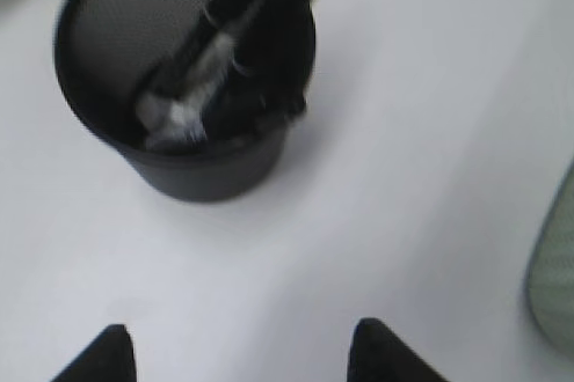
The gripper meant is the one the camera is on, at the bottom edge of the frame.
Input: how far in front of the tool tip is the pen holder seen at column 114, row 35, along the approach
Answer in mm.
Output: 133 millimetres
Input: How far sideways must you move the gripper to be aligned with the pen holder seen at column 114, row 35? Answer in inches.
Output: left 1.8 inches
